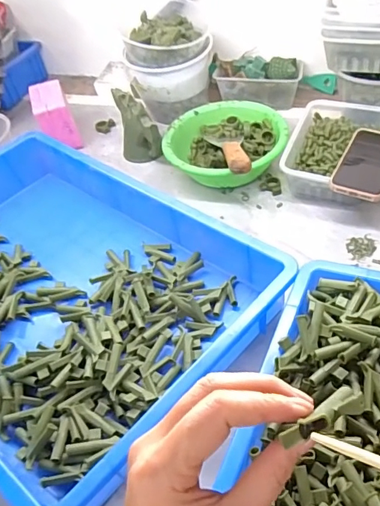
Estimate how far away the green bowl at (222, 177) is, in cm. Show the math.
Endpoints: (161, 144), (287, 144)
Physical size ≈ 21.1 cm
Apparent size = 287 - 161 = 126 px
Focal length ≈ 450 px
Depth = focal length · physical size / apparent size = 450 · 21.1 / 126 = 75.4 cm
